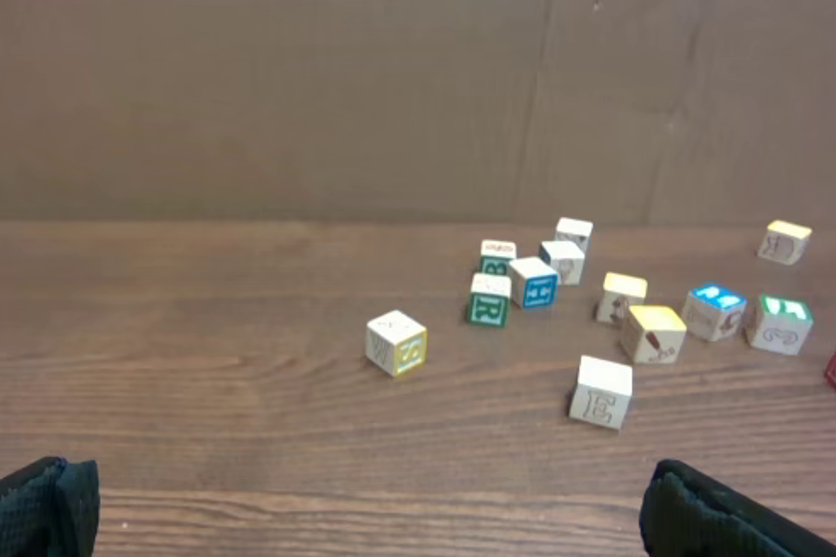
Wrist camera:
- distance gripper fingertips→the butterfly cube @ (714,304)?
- 0.420 m
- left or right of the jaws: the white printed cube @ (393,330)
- right
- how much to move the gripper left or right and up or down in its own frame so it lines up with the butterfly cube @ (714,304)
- 0.275 m right, then 0.115 m down
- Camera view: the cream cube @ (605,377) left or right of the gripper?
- right
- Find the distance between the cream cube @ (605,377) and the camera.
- 0.336 m
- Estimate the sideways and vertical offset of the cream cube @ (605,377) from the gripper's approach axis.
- 0.157 m right, then 0.121 m down
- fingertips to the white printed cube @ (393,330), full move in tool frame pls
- 0.031 m right, then 0.118 m down, then 0.263 m forward
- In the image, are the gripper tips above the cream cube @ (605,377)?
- no
